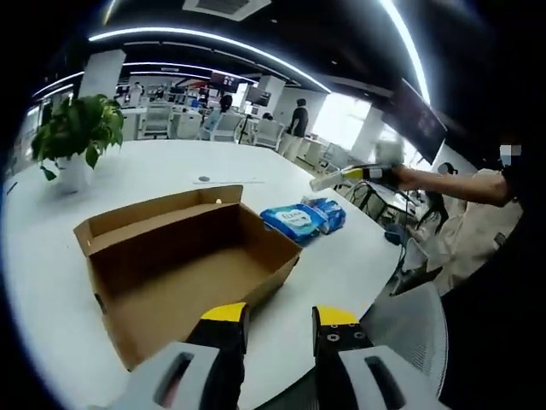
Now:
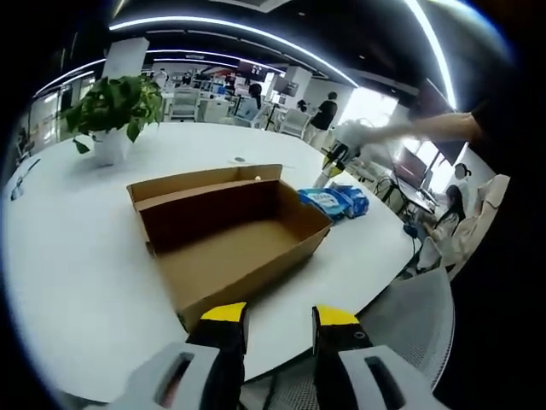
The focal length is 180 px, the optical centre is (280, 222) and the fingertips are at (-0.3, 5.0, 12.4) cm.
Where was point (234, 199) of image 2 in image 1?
[192, 229]
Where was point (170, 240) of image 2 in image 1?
[123, 284]
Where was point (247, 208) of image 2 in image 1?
[207, 238]
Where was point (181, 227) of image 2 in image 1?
[136, 267]
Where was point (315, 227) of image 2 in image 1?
[282, 255]
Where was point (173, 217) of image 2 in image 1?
[126, 257]
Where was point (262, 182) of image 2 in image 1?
[221, 207]
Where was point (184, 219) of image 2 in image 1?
[138, 258]
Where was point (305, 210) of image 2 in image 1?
[270, 237]
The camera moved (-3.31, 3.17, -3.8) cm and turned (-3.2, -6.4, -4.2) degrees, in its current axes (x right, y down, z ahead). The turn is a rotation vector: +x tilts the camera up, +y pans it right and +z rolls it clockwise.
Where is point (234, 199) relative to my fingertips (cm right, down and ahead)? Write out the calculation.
In image 1: (192, 229)
Lens distortion: too large to triangulate
Depth ≈ 32.5 cm
Right of the camera ≈ -8.7 cm
Down from the camera ≈ -4.3 cm
From the fingertips = (right, down, depth) - fingertips = (-8.7, -4.3, 32.5) - (-0.3, 5.0, 12.4) = (-8.4, -9.3, 20.1) cm
Would the fingertips close on that exact spot? no
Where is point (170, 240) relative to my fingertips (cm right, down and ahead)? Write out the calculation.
In image 1: (123, 284)
Lens distortion: too large to triangulate
Depth ≈ 26.6 cm
Right of the camera ≈ -19.0 cm
Down from the camera ≈ 3.1 cm
From the fingertips = (right, down, depth) - fingertips = (-19.0, 3.1, 26.6) - (-0.3, 5.0, 12.4) = (-18.7, -1.9, 14.2) cm
Would the fingertips close on that exact spot? no
